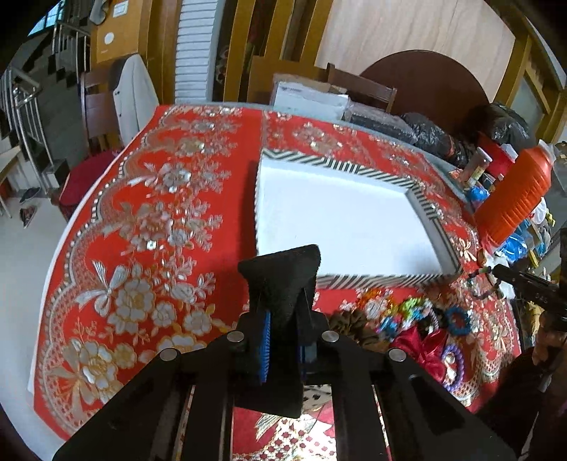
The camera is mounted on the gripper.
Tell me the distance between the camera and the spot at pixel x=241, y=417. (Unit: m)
about 0.144 metres

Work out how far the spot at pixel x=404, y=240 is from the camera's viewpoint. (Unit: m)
about 0.327 metres

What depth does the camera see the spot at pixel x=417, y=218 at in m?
about 0.379 metres

